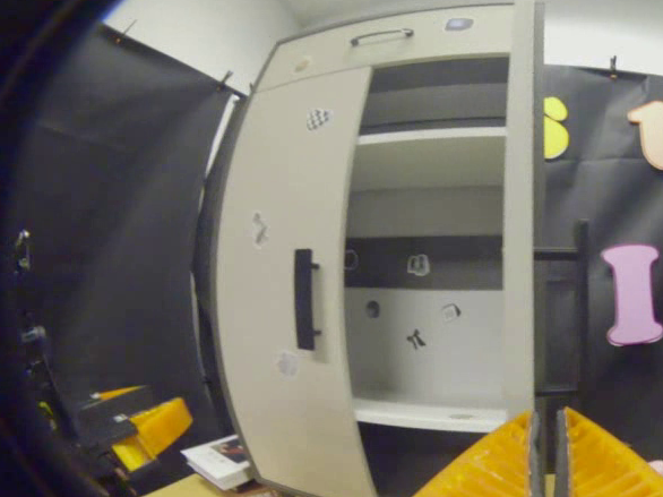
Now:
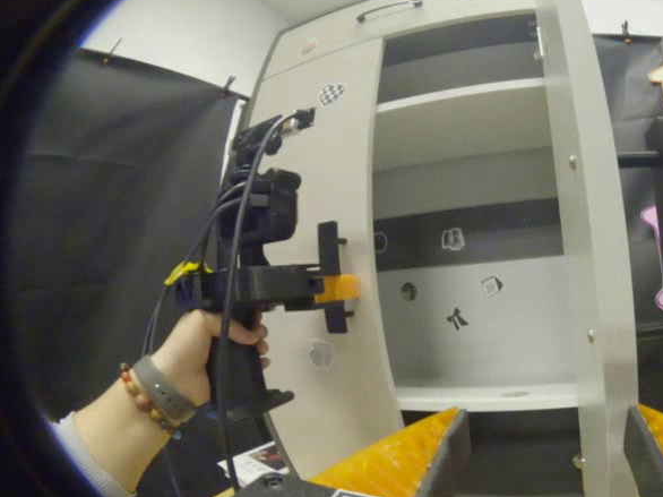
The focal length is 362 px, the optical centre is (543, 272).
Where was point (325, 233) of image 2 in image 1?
[300, 257]
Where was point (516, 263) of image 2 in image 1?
[475, 293]
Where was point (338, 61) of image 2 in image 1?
[327, 85]
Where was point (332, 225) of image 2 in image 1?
[307, 252]
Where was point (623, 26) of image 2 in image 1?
[612, 61]
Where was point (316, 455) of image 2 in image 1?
[276, 454]
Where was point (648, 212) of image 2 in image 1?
[609, 251]
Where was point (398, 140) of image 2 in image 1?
[375, 169]
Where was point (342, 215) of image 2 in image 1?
[316, 238]
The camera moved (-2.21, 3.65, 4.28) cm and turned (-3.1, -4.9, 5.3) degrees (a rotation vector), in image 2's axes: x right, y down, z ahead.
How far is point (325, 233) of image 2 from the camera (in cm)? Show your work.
Same point in image 1: (300, 257)
Lens distortion: too large to triangulate
Estimated depth ~ 35.8 cm
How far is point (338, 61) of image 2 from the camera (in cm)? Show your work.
Same point in image 1: (327, 85)
Lens distortion: too large to triangulate
Estimated depth ~ 38.5 cm
